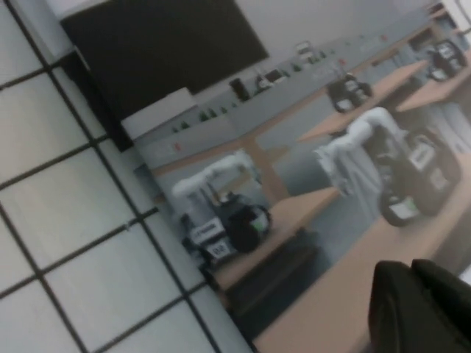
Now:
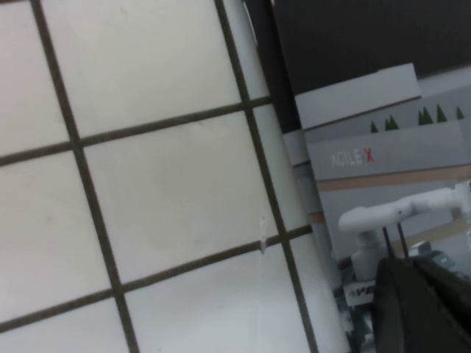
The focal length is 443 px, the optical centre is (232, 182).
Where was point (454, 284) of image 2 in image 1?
on the gripper
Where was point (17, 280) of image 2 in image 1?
out of view
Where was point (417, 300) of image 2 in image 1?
on the gripper
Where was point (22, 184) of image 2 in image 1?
out of view
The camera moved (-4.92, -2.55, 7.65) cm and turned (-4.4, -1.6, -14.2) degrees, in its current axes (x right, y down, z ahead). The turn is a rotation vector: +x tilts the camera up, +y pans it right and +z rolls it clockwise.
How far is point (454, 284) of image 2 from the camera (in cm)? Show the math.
Match in image 1: it moves with the camera, so can't triangulate
Depth ≈ 9.6 cm
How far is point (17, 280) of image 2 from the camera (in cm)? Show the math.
Match in image 1: out of view, so can't triangulate
Depth ≈ 14.6 cm
